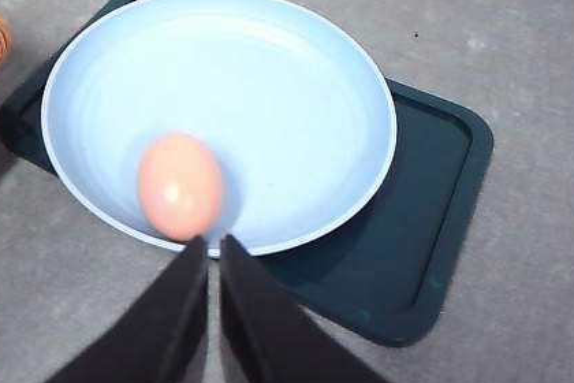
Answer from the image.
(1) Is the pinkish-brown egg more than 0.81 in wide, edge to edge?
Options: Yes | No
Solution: Yes
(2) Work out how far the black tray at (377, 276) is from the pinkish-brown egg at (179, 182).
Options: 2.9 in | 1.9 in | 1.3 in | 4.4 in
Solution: 4.4 in
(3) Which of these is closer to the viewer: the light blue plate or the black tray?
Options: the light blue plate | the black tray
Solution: the black tray
